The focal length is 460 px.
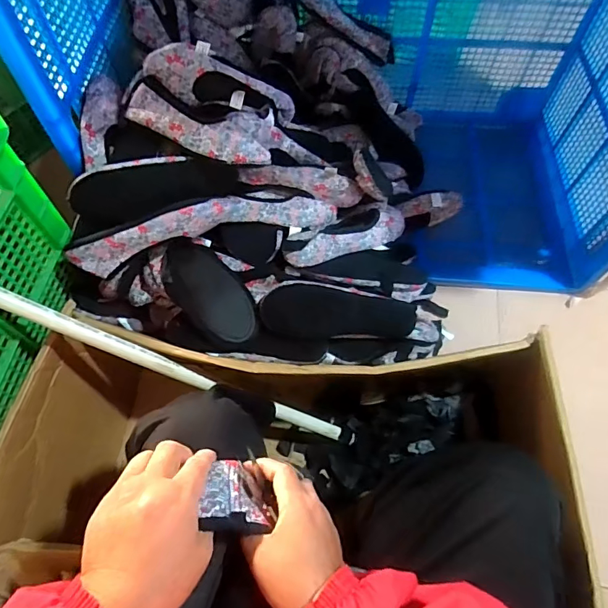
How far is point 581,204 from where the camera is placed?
3.468ft

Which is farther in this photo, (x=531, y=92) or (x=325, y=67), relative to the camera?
(x=531, y=92)

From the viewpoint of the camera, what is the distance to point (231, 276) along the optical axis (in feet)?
2.488

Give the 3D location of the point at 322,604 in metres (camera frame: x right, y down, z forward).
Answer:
(0.013, 0.211, 0.321)

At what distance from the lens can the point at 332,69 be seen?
3.368 feet

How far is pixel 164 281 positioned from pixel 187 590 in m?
0.522

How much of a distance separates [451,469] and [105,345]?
48.3 cm

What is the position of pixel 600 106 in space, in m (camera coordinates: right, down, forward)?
(0.657, -0.437, 1.011)

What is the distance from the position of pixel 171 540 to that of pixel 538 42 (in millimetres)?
1292

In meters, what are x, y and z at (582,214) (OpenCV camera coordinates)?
(0.641, -0.207, 1.051)

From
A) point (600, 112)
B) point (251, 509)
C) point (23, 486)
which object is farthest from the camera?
point (600, 112)

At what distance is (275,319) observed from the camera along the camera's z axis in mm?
745

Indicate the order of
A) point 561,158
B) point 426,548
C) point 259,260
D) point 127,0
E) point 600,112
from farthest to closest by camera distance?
point 561,158
point 600,112
point 127,0
point 259,260
point 426,548

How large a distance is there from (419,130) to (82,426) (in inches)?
42.32

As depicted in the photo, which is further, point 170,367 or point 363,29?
point 363,29

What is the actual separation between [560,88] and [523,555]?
3.664ft

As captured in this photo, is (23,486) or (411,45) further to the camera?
(411,45)

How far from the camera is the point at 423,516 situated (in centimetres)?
50.1

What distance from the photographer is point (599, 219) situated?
3.247 feet

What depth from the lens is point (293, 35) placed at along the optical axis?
982 millimetres

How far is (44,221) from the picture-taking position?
0.694 metres

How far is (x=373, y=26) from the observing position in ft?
3.343

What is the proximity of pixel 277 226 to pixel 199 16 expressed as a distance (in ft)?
1.766
